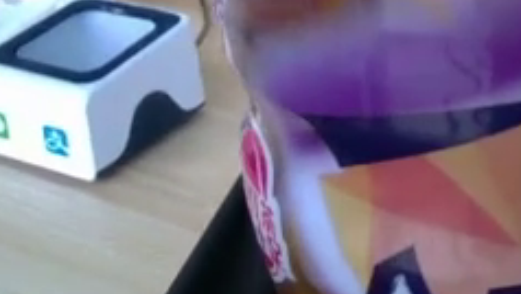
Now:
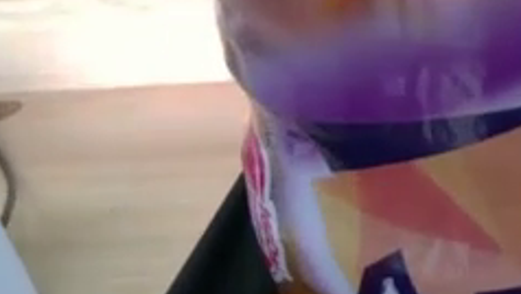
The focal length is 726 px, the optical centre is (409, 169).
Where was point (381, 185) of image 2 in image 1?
moved
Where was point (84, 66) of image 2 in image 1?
out of view
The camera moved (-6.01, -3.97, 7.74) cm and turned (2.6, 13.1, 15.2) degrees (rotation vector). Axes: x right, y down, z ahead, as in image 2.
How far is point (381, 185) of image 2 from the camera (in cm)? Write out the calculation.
Match in image 1: it moved, so can't triangulate
Estimated depth ≈ 6.9 cm
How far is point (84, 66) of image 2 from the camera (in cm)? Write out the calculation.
Match in image 1: out of view, so can't triangulate
Estimated depth ≈ 61.8 cm
